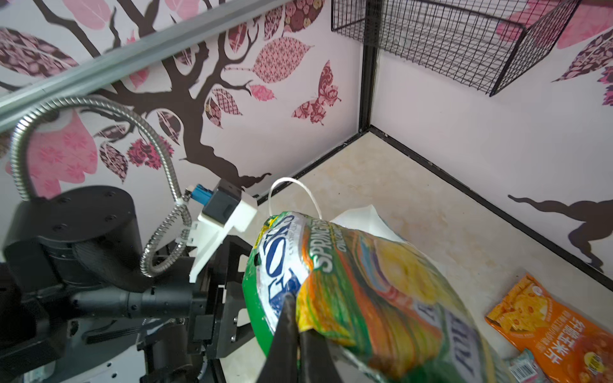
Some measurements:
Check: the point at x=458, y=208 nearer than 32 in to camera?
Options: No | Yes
Yes
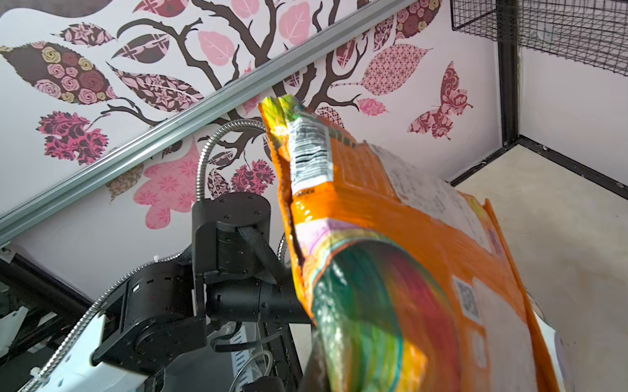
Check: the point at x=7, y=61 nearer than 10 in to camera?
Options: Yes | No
No
